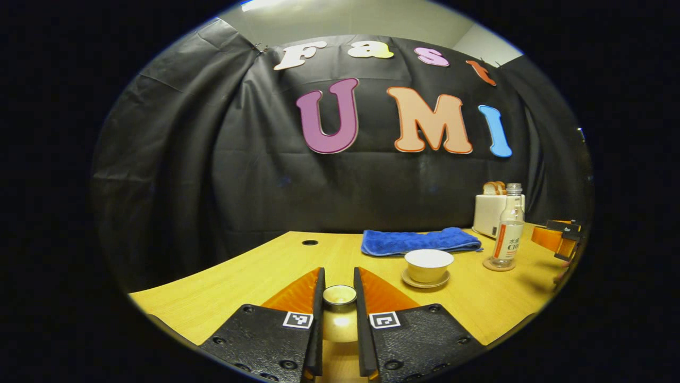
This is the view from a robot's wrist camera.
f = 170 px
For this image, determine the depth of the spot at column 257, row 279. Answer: 0.256 metres
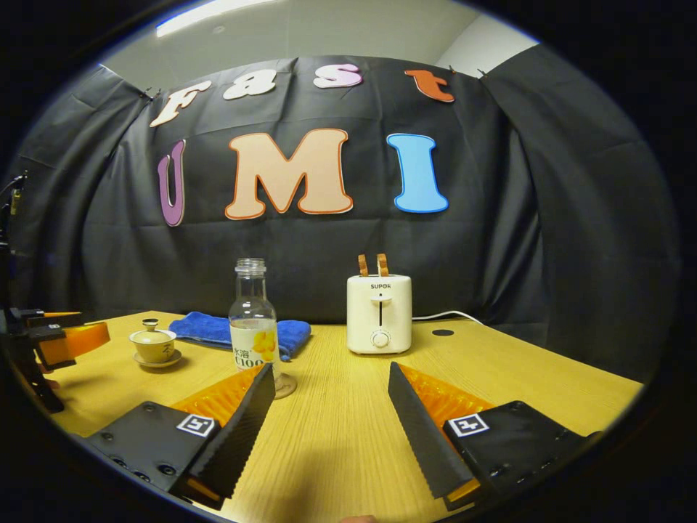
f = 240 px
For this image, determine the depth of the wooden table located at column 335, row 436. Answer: 0.185 metres
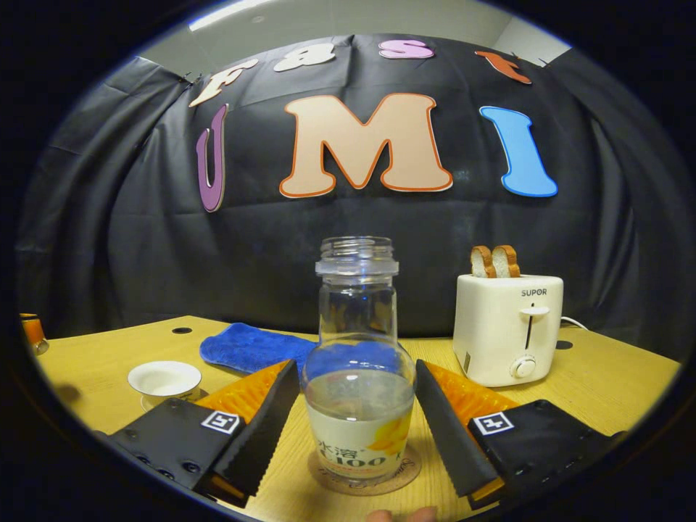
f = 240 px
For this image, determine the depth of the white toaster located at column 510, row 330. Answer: 0.227 metres
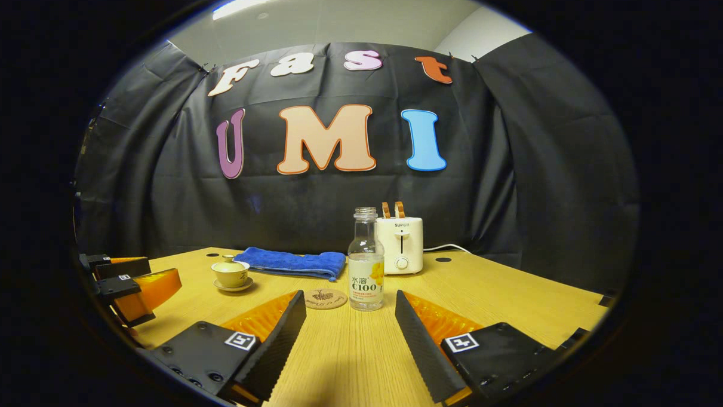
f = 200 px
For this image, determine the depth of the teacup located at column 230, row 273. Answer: 0.305 metres
